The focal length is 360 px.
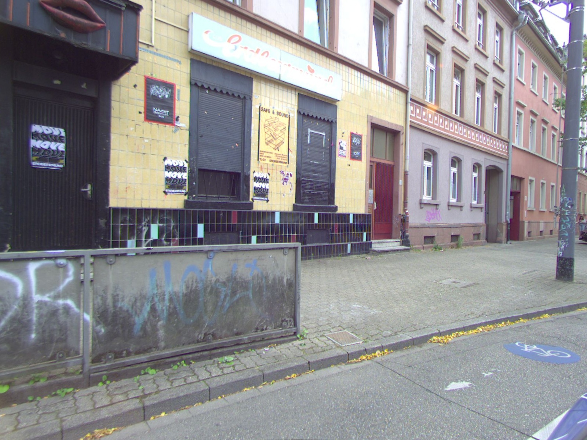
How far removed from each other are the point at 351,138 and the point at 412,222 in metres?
3.99

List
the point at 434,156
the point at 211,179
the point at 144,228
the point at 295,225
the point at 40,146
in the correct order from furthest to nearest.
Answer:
the point at 434,156
the point at 295,225
the point at 211,179
the point at 144,228
the point at 40,146

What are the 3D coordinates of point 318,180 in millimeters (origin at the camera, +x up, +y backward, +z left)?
(961, -9171, -639)

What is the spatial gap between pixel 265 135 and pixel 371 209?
14.8ft

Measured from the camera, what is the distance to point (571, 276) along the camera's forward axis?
328 inches

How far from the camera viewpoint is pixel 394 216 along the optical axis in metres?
11.8

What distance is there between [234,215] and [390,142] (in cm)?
682

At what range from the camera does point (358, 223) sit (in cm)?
1009

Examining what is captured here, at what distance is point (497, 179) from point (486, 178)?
267 centimetres

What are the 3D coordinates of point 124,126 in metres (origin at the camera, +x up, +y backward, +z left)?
(1.48, -6.02, 2.78)

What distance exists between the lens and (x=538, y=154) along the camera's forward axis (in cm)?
2161

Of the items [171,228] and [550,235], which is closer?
[171,228]

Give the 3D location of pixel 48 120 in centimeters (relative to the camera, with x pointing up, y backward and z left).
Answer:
(143, -548, 365)

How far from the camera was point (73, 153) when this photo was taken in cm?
572

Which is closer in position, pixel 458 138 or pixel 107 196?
pixel 107 196

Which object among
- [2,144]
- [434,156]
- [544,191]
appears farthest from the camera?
[544,191]

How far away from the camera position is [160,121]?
6.44 meters

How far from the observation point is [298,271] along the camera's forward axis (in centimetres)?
723

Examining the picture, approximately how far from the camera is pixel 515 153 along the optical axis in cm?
1890

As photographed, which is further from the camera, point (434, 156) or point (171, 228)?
point (434, 156)

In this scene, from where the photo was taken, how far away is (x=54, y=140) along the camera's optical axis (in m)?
5.53

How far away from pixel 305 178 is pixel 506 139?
14077 mm

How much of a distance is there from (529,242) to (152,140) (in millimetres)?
19298
